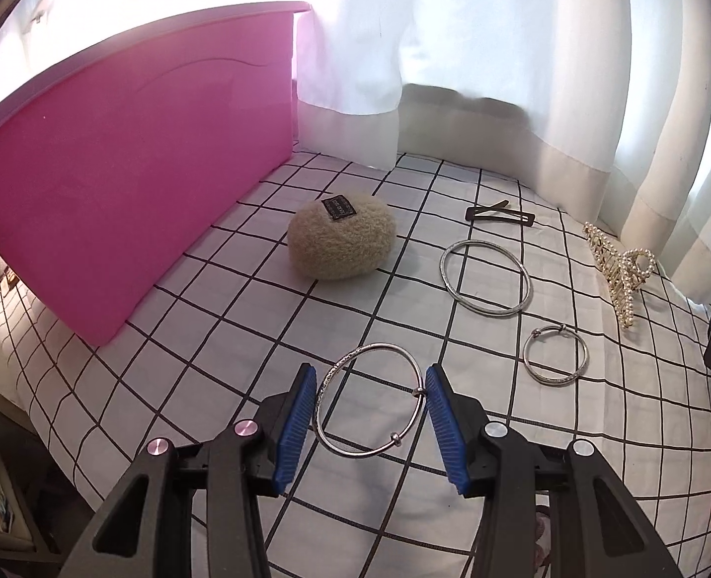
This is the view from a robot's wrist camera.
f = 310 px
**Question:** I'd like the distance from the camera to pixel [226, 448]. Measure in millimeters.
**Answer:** 64 millimeters

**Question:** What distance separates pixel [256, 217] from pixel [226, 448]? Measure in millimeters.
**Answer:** 230 millimeters

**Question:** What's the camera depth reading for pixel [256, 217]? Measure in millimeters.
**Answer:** 261 millimeters

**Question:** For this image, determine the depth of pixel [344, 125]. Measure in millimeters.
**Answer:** 283 millimeters

